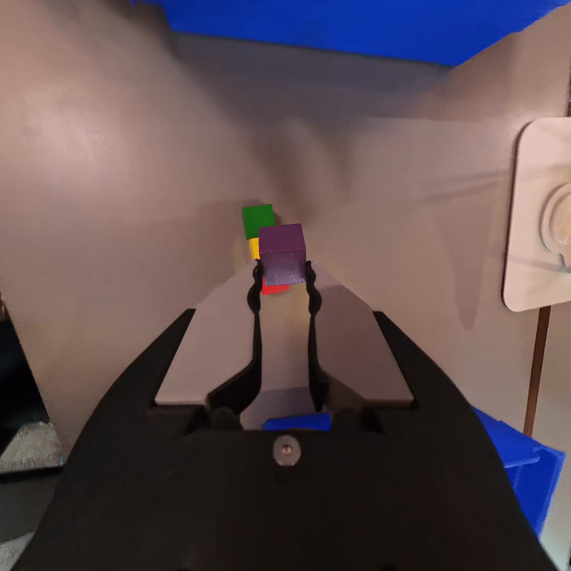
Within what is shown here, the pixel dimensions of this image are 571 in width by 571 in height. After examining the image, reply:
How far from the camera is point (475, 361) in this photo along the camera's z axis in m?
0.322

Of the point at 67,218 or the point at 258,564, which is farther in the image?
the point at 67,218

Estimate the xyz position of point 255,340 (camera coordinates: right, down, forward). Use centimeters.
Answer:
(-1.0, 1.9, 8.0)

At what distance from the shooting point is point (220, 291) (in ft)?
0.345

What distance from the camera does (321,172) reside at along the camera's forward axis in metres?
0.228

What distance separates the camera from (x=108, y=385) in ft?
0.725

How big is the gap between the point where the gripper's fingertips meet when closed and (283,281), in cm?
1.7

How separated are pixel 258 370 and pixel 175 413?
2.5 centimetres

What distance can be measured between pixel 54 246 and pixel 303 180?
21.5cm

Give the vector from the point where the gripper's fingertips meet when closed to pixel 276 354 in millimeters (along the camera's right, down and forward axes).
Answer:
(-10, 88, 101)

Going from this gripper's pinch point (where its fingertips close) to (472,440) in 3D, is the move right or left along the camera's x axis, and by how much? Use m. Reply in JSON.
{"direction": "right", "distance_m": 0.043}

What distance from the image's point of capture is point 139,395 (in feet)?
0.208

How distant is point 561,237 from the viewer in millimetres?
297

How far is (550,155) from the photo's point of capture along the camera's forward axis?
279mm

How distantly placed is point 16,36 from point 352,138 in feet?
0.847

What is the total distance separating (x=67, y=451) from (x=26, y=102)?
0.292 m

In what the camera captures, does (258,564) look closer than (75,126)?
Yes

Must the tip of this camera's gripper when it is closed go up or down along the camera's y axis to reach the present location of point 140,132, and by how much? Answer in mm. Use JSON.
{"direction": "up", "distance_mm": 107}

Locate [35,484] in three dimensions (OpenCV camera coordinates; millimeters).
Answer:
(-302, 241, 290)

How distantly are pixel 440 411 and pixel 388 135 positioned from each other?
25.9cm

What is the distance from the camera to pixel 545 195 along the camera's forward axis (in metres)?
0.289

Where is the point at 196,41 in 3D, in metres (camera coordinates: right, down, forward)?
(-0.070, -0.191, 0.187)

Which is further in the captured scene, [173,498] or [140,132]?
[140,132]

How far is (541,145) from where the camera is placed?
0.274m

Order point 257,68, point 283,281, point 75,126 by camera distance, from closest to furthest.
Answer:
point 283,281 → point 75,126 → point 257,68

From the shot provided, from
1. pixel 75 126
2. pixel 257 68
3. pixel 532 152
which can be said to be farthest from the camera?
pixel 532 152

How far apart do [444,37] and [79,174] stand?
1.022ft
